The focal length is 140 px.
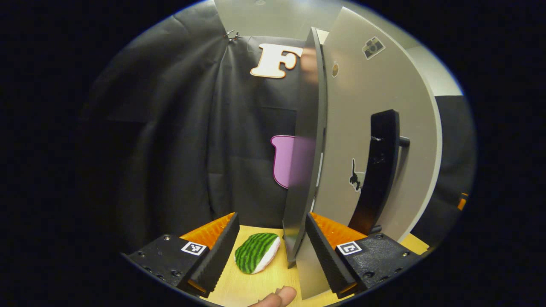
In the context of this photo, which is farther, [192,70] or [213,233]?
[192,70]

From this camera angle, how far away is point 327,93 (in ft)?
0.89

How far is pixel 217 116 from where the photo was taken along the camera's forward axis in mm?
561

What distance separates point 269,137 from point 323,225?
55.7 centimetres

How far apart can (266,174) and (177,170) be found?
408 millimetres

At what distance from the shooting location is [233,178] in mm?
652

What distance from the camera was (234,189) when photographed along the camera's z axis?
2.170 ft

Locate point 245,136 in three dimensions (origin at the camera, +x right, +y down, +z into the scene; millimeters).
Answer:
(-131, -104, 629)

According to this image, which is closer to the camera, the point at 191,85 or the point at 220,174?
the point at 191,85

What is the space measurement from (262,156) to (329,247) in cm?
59.3

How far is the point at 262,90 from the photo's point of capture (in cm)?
58.6

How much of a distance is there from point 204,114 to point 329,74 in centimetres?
49.2

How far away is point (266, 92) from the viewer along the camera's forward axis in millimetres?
589

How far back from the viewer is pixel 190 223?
0.45 meters

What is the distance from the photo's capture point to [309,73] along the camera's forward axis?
34.7cm

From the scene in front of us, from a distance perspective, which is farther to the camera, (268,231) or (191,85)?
(268,231)

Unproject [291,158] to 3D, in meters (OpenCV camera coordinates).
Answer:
(0.087, 0.015, 0.637)

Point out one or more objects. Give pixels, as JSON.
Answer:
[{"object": "wooden table", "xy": [238, 290]}]
